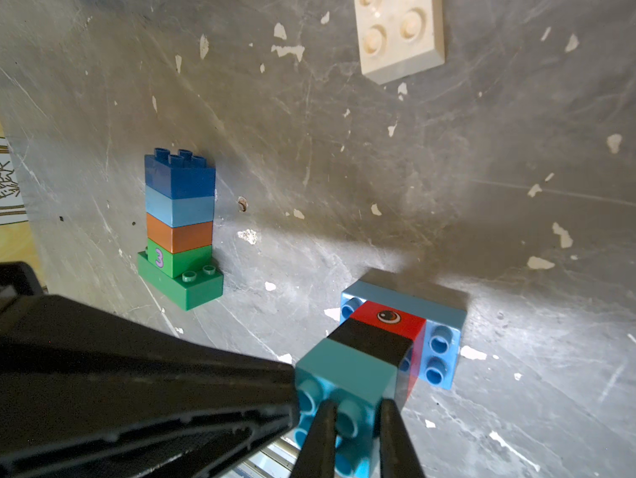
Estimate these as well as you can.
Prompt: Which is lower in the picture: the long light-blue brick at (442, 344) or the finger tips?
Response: the finger tips

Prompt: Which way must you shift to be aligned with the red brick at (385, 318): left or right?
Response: right

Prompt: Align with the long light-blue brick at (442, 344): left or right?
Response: right

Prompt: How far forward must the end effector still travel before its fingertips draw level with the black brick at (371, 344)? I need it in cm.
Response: 1.8 cm

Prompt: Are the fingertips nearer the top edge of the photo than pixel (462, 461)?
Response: yep

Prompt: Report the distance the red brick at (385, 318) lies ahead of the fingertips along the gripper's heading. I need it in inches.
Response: 1.4 in

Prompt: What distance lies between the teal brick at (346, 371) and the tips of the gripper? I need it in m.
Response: 0.015 m

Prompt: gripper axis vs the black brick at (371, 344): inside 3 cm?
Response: yep

